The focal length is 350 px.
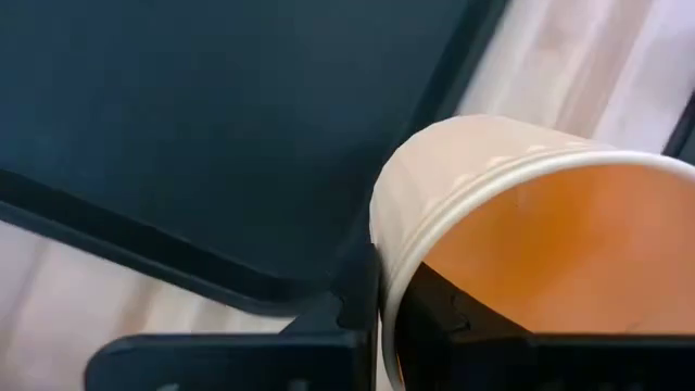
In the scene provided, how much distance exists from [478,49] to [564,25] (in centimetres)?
8.0

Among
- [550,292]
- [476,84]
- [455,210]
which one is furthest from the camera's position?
[476,84]

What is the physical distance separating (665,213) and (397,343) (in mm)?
92

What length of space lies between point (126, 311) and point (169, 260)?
0.171 ft

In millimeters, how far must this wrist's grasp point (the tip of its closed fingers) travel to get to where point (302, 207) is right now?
152

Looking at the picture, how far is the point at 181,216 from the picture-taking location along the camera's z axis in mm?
240

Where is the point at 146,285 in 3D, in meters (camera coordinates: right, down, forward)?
(-0.140, 0.059, 0.239)

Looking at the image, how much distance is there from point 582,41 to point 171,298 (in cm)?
37.4

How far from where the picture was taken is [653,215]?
10.9 centimetres

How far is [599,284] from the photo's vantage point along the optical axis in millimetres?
126

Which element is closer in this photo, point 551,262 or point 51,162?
point 551,262

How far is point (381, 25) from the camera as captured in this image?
0.251 metres

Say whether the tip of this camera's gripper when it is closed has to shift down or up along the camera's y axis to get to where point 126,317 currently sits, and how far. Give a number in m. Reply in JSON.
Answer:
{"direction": "down", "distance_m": 0.063}

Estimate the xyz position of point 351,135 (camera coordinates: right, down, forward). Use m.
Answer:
(0.000, -0.046, 0.256)

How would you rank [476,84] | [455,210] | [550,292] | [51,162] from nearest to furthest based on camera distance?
[455,210], [550,292], [51,162], [476,84]

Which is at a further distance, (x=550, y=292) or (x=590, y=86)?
(x=590, y=86)

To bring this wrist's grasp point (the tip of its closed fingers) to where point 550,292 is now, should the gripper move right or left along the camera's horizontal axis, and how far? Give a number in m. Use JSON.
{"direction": "right", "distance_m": 0.067}

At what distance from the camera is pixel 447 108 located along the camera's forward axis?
26.0cm

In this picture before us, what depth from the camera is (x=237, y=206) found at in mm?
246

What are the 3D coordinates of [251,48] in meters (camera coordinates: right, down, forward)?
(-0.067, -0.102, 0.237)

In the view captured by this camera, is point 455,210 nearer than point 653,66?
Yes

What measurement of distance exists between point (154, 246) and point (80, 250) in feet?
0.156

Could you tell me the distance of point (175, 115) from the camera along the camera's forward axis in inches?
9.16

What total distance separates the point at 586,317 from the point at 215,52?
24.9 centimetres

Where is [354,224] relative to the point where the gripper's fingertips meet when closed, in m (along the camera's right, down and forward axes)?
(-0.007, 0.000, 0.153)

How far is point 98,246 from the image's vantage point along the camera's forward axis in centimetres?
21.9

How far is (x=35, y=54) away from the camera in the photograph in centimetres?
21.3
